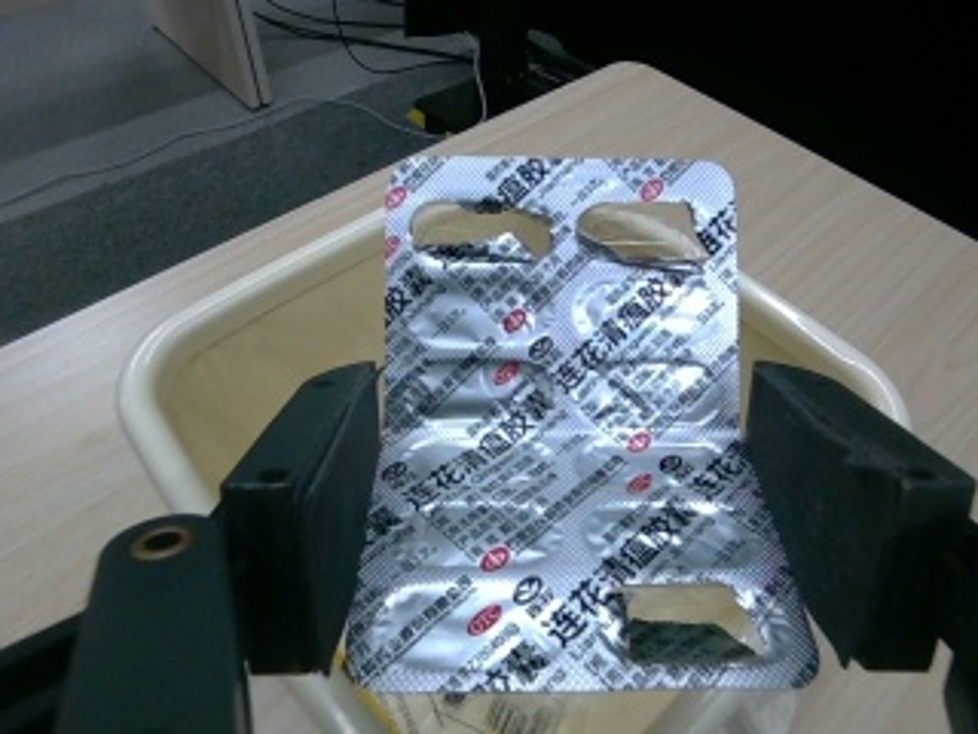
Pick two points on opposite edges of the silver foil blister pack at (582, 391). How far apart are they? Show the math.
Actual size: about 7.7 cm
Endpoints: (582, 160), (582, 689)
Size in the image = 689 - 160 = 529 px
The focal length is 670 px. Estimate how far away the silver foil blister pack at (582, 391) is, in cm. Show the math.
Depth = focal length * actual size / size in the image = 670 * 7.7 / 529 = 9.8 cm
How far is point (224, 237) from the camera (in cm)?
134.3
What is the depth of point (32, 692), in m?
0.060
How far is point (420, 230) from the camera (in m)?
0.104
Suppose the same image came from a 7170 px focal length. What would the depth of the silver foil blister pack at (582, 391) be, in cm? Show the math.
Depth = focal length * actual size / size in the image = 7170 * 7.7 / 529 = 104.4 cm
